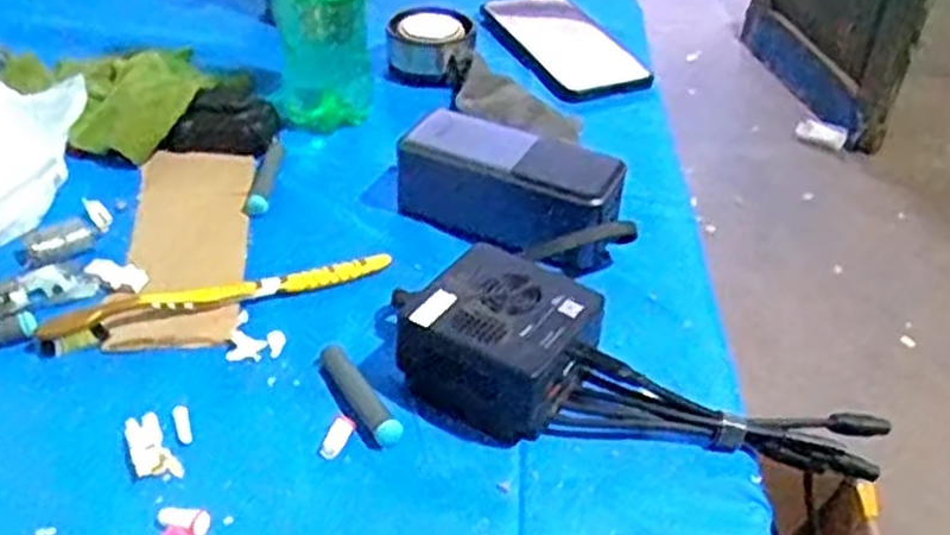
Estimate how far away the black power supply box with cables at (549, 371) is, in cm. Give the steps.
Edges: (432, 283), (873, 481)
Real span across the line of sight ≈ 24.5 cm
Apparent span = √((873 − 432)² + (481 − 283)²) = 483 px
Focal length ≈ 890 px
Distance = focal length × real span / apparent span = 890 × 24.5 / 483 = 45.1 cm
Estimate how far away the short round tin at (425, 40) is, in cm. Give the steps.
Edges: (386, 45), (474, 45)
Real span across the line of sight ≈ 6.7 cm
Apparent span = 474 − 386 = 88 px
Distance = focal length × real span / apparent span = 890 × 6.7 / 88 = 67.8 cm
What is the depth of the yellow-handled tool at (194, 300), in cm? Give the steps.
Edges: (38, 342), (389, 255)
Real span across the line of sight ≈ 19.6 cm
Apparent span = √((389 − 38)² + (342 − 255)²) = 362 px
Distance = focal length × real span / apparent span = 890 × 19.6 / 362 = 48.2 cm
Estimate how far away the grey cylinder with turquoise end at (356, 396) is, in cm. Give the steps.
Edges: (322, 350), (394, 444)
Real span across the line of sight ≈ 5.8 cm
Apparent span = √((394 − 322)² + (444 − 350)²) = 118 px
Distance = focal length × real span / apparent span = 890 × 5.8 / 118 = 43.7 cm
